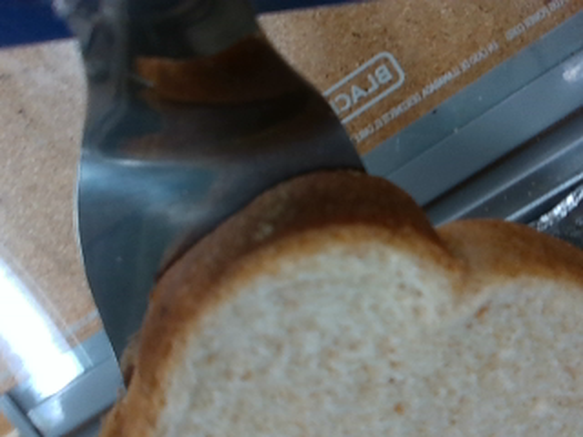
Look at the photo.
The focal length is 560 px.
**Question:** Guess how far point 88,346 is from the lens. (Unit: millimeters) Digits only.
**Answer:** 185

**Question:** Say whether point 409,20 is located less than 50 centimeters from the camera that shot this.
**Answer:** yes

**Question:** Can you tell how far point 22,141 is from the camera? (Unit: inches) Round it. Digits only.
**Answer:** 9

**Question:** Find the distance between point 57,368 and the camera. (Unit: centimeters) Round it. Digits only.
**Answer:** 19

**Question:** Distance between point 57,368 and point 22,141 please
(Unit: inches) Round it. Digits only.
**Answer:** 4

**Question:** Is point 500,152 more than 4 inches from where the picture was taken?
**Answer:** yes

